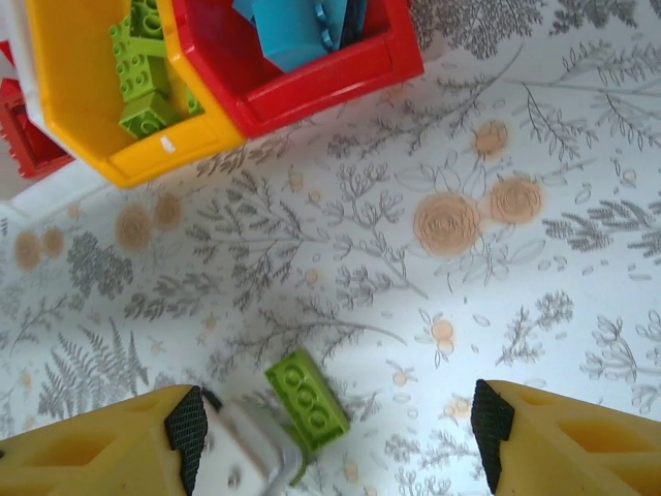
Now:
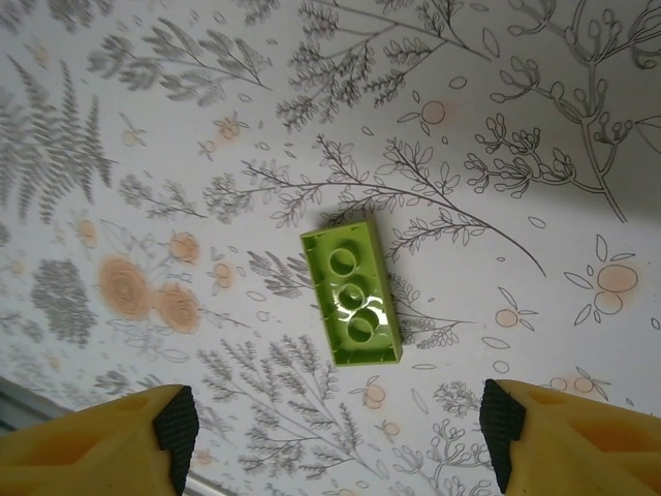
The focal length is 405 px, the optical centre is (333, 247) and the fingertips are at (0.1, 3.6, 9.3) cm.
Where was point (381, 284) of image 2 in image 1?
[320, 386]
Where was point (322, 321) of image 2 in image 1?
[296, 425]
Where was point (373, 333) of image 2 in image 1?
[326, 420]
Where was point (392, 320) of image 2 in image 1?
[335, 407]
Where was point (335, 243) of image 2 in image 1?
[285, 369]
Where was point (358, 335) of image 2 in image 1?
[319, 425]
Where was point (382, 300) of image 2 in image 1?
[321, 395]
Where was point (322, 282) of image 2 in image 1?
[286, 397]
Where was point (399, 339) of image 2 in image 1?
[345, 419]
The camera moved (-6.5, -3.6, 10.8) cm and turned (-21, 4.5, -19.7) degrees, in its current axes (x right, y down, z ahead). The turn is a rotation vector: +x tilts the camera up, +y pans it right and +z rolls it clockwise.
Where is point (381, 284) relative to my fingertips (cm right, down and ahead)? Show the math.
Same point in image 1: (320, 386)
Lens distortion: small
Without the rotation = (320, 386) rotated by (21, -4.5, 19.7) degrees = (270, 218)
Disparity in x = 270 - 381 = -111 px
Pixels from centre = 270 - 333 = -63 px
Depth = (focal length × move right - pixels from centre × move ahead) / disparity = (405 × (-6.5) - (-63) × 10.8) / (-111) = (-2632.5 - (-680.4)) / (-111) = -1952.1 / (-111) = 17.6 cm
Right of the camera = (x - centre x) × depth / focal length = (381 - 333) × 17.6 / 405 = 2.1 cm
Down from the camera = (y - centre y) × depth / focal length = (284 - 247) × 17.6 / 405 = 1.6 cm
Offset = (right, down, depth) - fingertips = (2.1, 1.6, 17.6) - (0.1, 3.6, 9.3) = (2.0, -2.0, 8.3) cm
If I closed now, would that point be between the fingertips? no
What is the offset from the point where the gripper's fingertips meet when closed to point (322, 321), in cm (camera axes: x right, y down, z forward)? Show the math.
Same point in image 1: (296, 425)
Lens distortion: small
Without the rotation = (296, 425) rotated by (21, -4.5, 19.7) degrees = (238, 244)
Disparity in x = 238 - 322 = -84 px
Pixels from centre = 238 - 333 = -95 px
Depth = (focal length × move right - pixels from centre × move ahead) / disparity = (405 × (-6.5) - (-95) × 10.8) / (-84) = (-2632.5 - (-1026)) / (-84) = -1606.5 / (-84) = 19.1 cm
Right of the camera = (x - centre x) × depth / focal length = (322 - 333) × 19.1 / 405 = -0.5 cm
Down from the camera = (y - centre y) × depth / focal length = (321 - 247) × 19.1 / 405 = 3.5 cm
Offset = (right, down, depth) - fingertips = (-0.5, 3.5, 19.1) - (0.1, 3.6, 9.3) = (-0.6, -0.1, 9.8) cm
If I closed now, would that point be between the fingertips? no
